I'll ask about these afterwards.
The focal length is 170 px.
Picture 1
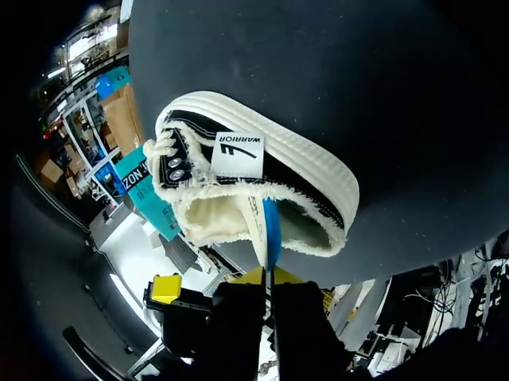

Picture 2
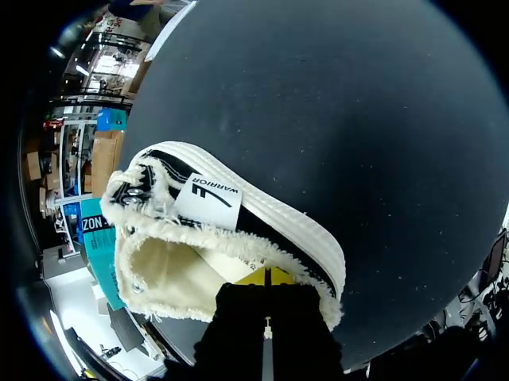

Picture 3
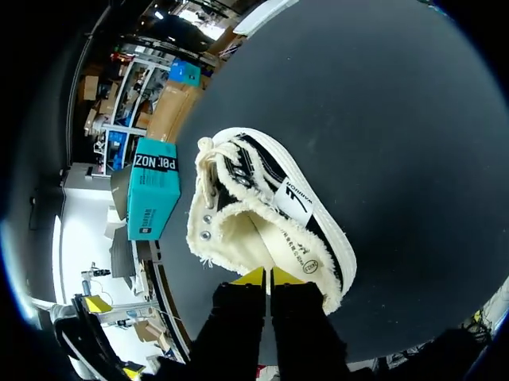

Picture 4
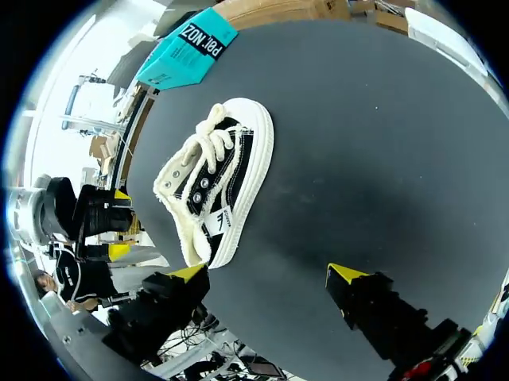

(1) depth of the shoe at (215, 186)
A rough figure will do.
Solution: approx. 18 cm
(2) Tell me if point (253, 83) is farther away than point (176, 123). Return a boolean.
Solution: false
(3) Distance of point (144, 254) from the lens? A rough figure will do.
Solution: approx. 128 cm
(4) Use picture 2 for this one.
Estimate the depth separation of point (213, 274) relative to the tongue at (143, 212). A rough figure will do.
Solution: approx. 5 cm
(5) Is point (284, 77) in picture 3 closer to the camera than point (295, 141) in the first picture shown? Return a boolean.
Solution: false
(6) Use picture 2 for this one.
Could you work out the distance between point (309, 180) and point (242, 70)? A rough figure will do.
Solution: approx. 13 cm
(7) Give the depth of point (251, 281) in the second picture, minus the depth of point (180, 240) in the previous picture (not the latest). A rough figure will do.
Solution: -34 cm
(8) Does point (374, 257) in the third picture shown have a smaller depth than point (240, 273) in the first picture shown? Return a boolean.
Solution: true
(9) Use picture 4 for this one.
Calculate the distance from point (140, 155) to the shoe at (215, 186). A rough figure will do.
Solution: approx. 53 cm
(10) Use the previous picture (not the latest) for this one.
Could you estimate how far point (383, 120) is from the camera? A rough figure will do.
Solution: approx. 12 cm
